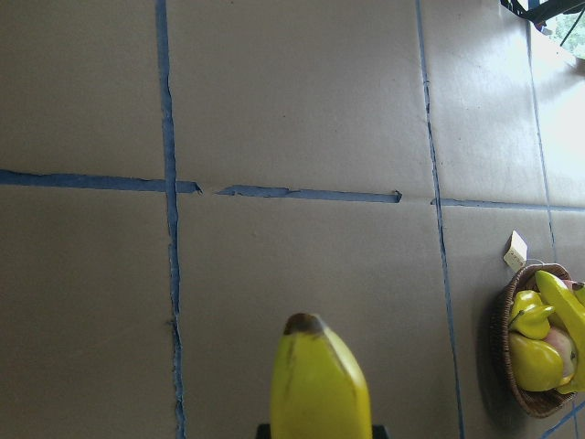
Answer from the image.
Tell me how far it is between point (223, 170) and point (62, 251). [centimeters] About 14.8cm
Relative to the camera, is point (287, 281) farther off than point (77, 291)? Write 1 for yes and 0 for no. 1
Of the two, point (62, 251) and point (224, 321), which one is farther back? Point (224, 321)
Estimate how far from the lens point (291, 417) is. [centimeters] About 13.3cm
